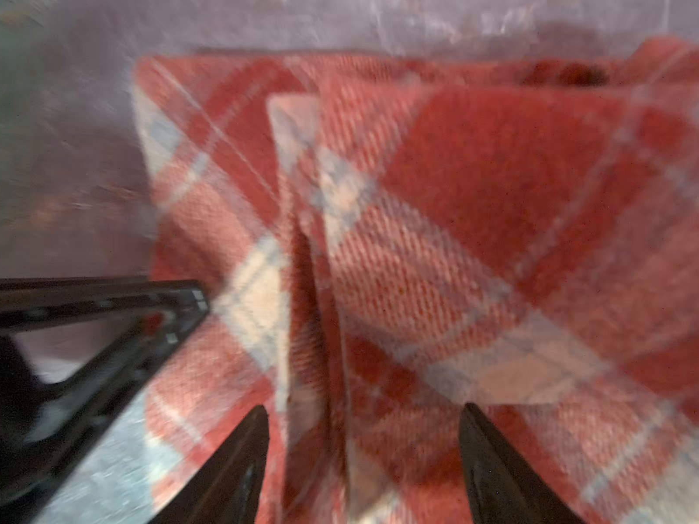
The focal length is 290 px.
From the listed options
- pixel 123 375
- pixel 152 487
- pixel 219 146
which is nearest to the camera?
pixel 123 375

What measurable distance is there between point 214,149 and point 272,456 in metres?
0.122

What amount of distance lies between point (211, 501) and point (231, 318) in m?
0.077

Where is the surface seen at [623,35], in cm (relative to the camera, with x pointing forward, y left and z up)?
(13.3, -13.1, 10.2)

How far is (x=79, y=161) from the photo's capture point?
15.6 cm

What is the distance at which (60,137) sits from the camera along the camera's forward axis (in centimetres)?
15.7

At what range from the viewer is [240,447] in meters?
0.078

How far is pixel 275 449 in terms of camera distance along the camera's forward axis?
0.127 meters

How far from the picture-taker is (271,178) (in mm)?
126

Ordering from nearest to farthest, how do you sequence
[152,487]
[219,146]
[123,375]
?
1. [123,375]
2. [219,146]
3. [152,487]

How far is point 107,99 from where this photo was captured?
6.09 inches

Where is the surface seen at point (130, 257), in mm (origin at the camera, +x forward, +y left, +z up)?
(155, 111, 2)

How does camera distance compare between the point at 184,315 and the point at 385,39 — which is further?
the point at 385,39

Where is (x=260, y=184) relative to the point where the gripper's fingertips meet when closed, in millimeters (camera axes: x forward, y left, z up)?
(31, 40, 79)

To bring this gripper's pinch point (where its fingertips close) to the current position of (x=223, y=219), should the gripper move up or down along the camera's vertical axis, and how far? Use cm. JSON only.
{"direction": "up", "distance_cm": 6.6}

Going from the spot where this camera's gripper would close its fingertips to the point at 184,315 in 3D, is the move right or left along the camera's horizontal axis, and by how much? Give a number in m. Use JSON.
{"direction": "left", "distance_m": 0.069}

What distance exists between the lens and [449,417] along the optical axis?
0.119 metres

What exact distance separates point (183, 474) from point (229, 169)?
0.129 metres

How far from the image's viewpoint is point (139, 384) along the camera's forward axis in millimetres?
109

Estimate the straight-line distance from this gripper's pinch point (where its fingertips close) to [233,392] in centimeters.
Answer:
6.7

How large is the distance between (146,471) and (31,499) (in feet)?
0.263

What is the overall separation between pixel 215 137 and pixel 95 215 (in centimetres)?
8.4

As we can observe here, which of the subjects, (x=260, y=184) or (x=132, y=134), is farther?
(x=132, y=134)

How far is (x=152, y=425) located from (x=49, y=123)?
0.504 feet

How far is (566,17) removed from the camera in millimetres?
135

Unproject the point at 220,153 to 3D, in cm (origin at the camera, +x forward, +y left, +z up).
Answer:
(12.7, 5.5, 4.4)

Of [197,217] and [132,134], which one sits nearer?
[197,217]
